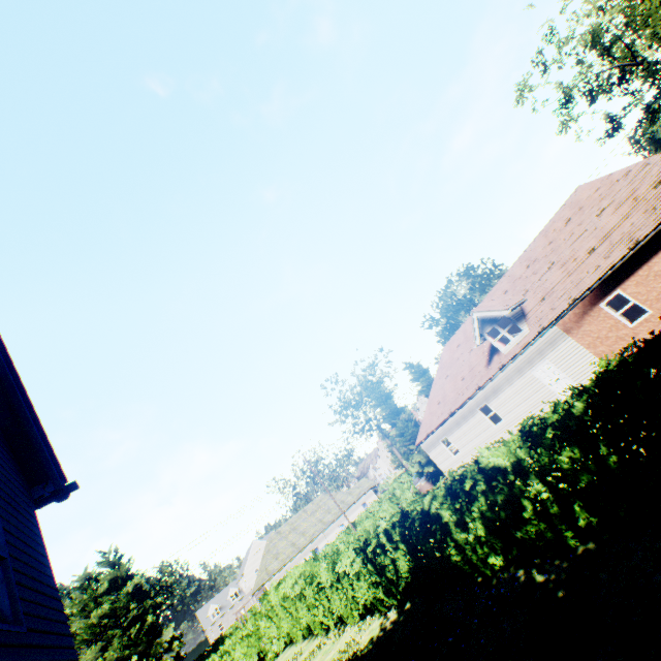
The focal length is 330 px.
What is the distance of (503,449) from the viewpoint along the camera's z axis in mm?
7176

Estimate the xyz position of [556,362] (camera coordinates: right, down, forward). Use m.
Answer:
(12.41, 1.73, 18.17)

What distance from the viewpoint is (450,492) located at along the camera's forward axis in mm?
8227

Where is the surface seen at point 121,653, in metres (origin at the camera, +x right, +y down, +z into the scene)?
(-30.85, 47.61, 48.75)

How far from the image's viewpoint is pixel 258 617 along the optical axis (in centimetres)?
3231

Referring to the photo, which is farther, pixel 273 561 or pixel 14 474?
pixel 273 561

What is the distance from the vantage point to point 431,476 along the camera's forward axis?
100 ft

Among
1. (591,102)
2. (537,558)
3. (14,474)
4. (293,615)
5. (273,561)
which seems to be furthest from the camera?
(273,561)

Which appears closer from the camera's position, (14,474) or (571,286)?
(14,474)

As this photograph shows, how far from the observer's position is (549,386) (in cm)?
1881

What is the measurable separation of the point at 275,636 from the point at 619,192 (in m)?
31.0

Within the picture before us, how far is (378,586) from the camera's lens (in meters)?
12.3

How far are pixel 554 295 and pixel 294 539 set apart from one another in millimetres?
46569

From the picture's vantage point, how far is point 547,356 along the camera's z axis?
1841 centimetres

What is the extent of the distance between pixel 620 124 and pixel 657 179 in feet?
49.2

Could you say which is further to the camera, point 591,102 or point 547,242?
point 591,102

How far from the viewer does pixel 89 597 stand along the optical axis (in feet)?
171

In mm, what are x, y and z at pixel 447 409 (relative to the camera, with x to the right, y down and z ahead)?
(8801, 5932, 24812)

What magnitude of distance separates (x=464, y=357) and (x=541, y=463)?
1959cm

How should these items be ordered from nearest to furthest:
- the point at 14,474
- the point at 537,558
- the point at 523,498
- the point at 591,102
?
the point at 14,474 < the point at 523,498 < the point at 537,558 < the point at 591,102

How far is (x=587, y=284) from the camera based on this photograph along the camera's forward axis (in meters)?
16.0

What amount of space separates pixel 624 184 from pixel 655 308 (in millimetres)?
6219

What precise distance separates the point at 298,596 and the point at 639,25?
129 ft
